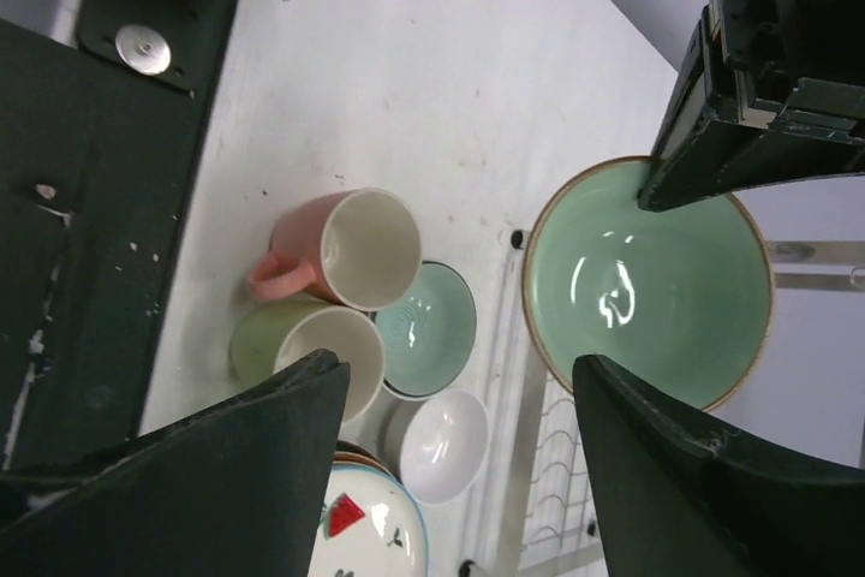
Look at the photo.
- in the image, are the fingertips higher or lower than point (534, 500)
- Higher.
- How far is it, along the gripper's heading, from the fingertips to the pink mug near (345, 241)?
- Around 8.5 inches.
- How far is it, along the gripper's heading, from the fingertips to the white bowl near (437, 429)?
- Around 5.9 inches.
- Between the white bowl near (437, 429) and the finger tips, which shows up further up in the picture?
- The finger tips.
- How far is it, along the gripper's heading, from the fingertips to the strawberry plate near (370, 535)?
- Around 1.4 inches.
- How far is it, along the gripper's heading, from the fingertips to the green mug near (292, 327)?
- Around 4.1 inches.
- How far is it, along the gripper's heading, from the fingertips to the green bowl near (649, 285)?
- Around 3.6 inches.
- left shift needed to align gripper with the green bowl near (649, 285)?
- No.
